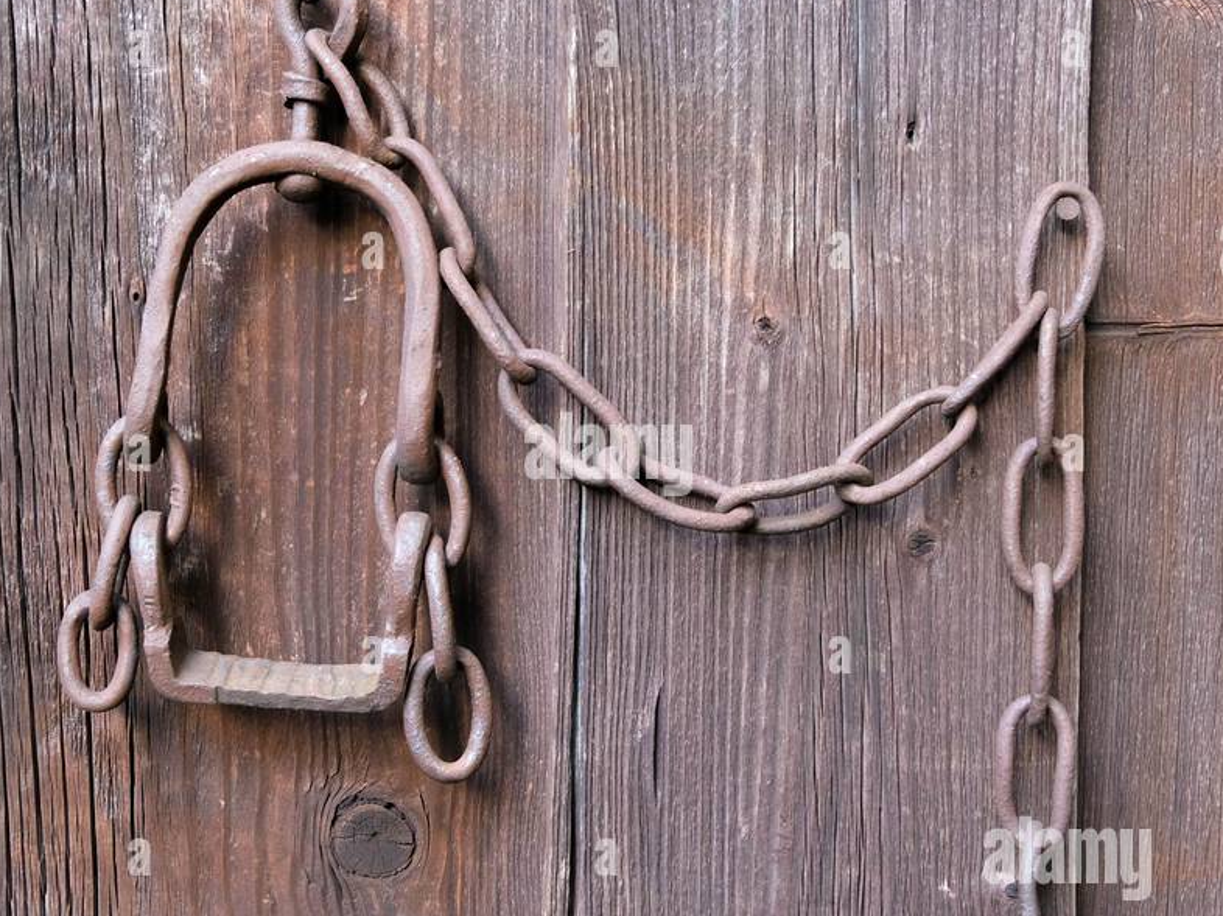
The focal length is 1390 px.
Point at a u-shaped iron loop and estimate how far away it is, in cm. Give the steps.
Pixel: (403, 238)
Edge pixels: (164, 229), (434, 330)
Span in pixels = √((434 − 164)² + (330 − 229)²) = 288 px
True span ≈ 9.5 cm
Distance from the camera = focal length × true span / span in pixels = 1390 × 9.5 / 288 = 45.9 cm
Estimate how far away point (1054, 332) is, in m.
0.46
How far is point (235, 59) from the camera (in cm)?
48.3
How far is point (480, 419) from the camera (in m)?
0.49
